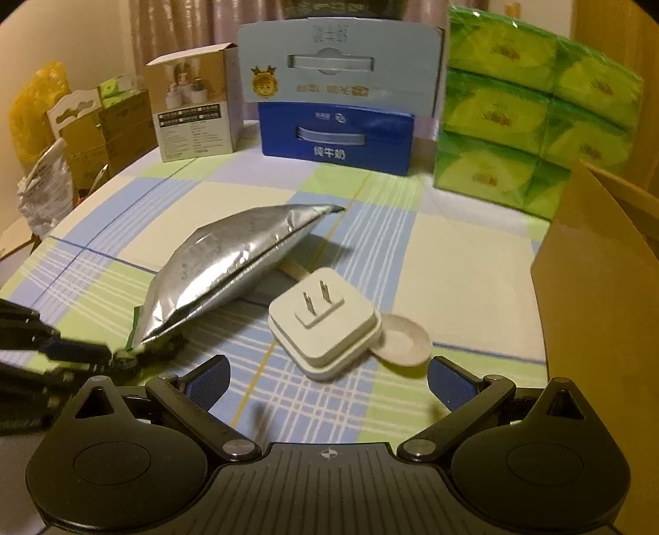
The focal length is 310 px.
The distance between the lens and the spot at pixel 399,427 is 17 cm.
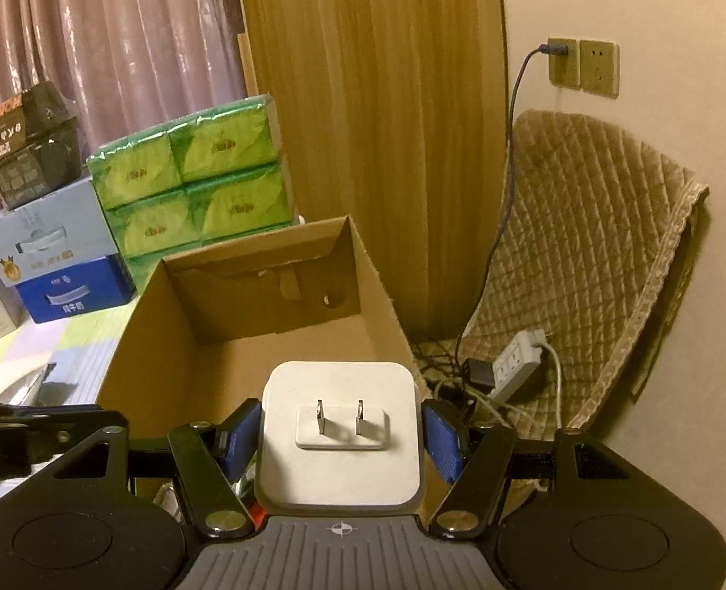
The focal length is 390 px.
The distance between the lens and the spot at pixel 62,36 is 92 cm.
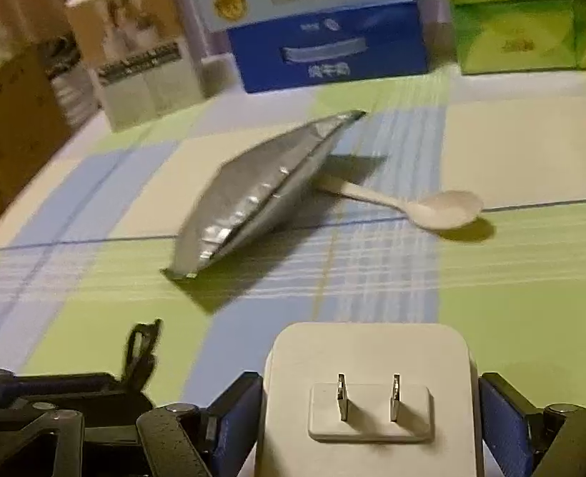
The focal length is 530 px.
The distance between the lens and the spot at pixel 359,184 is 42 cm.
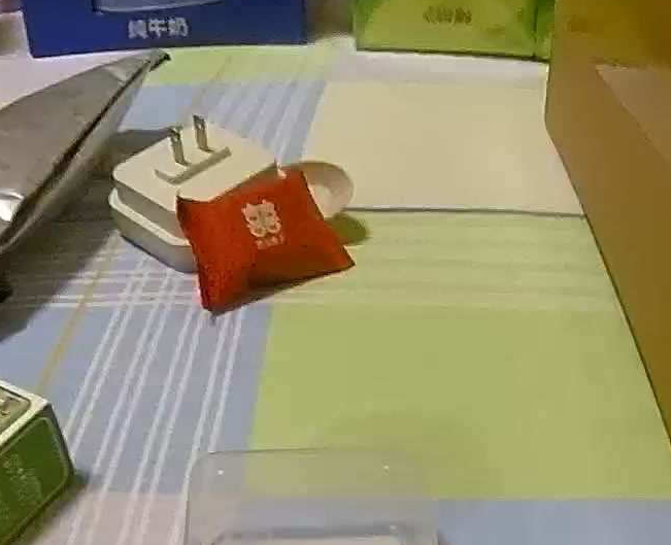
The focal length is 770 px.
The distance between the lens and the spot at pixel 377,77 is 50 cm.
